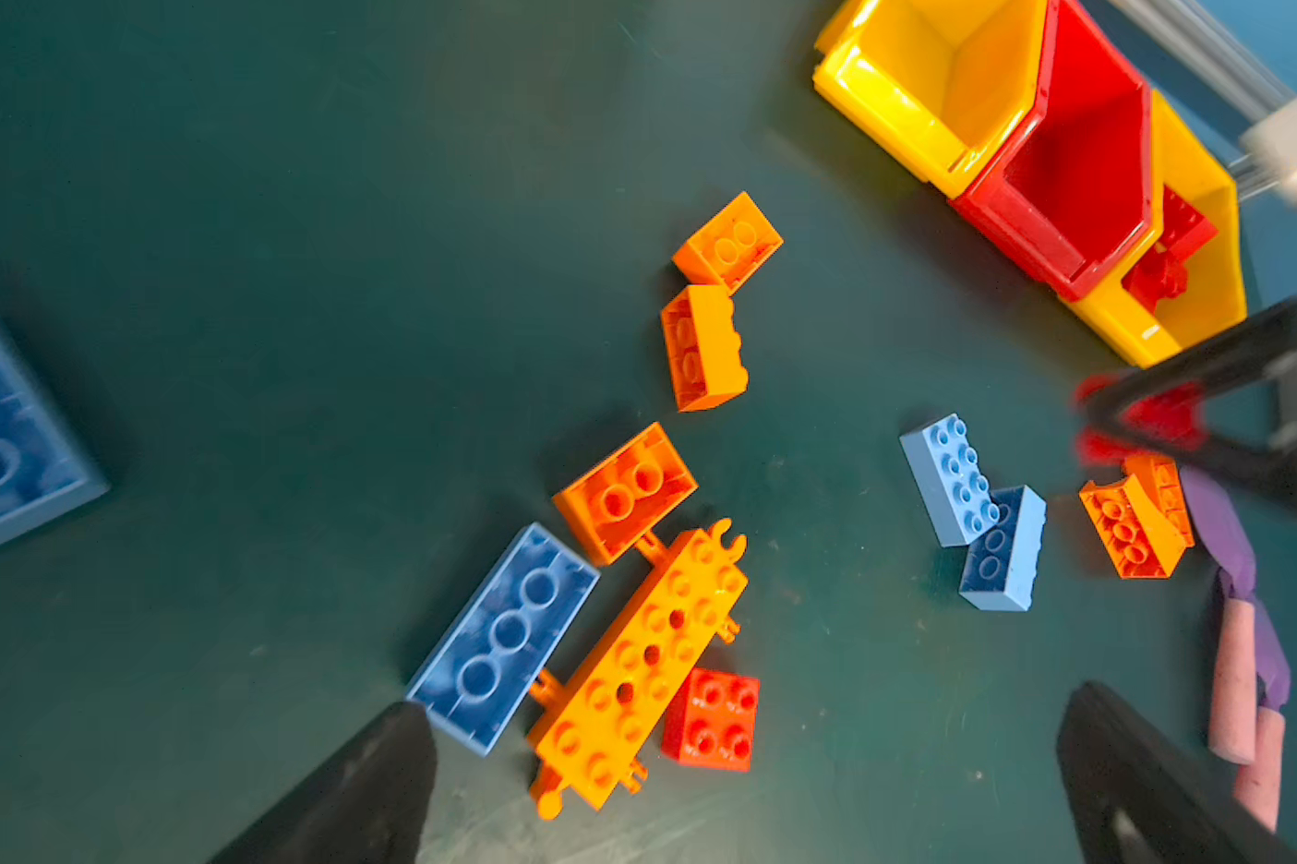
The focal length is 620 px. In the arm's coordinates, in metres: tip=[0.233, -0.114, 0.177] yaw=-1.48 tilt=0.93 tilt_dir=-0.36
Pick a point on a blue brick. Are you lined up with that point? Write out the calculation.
Blue brick: at (470, 685)
Going straight down, the gripper lands at: (510, 659)
Error right in the image ≈ -0.012 m
Error up in the image ≈ -0.007 m
Image right, in the arm's axes = (cos(yaw), sin(yaw)) = (cos(-1.48), sin(-1.48)) = (0.091, -0.996)
Image up, in the arm's axes = (-sin(yaw), cos(yaw)) = (0.996, 0.091)
Move = error right × image right + error up × image up = -0.012 × (0.091, -0.996) + (-0.007) × (0.996, 0.091) = (-0.008, 0.011) m
Target = tip + move = (0.233, -0.114) + (-0.008, 0.011) = (0.225, -0.103) m
Length of the move = √((-0.008)² + 0.011²) = 0.014 m
Lined up (within 0.02 m)? 0.014 < 0.02, so yes
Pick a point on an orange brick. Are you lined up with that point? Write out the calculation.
Orange brick: at (642, 481)
Going straight down, the gripper lands at: (510, 659)
Error right in the image ≈ 0.049 m
Error up in the image ≈ 0.062 m
Image right, in the arm's axes = (cos(yaw), sin(yaw)) = (cos(-1.48), sin(-1.48)) = (0.091, -0.996)
Image up, in the arm's axes = (-sin(yaw), cos(yaw)) = (0.996, 0.091)
Move = error right × image right + error up × image up = 0.049 × (0.091, -0.996) + 0.062 × (0.996, 0.091) = (0.066, -0.043) m
Target = tip + move = (0.233, -0.114) + (0.066, -0.043) = (0.299, -0.157) m
Length of the move = √(0.066² + (-0.043)²) = 0.079 m
Lined up (within 0.02 m)? 0.079 ≥ 0.02, so no
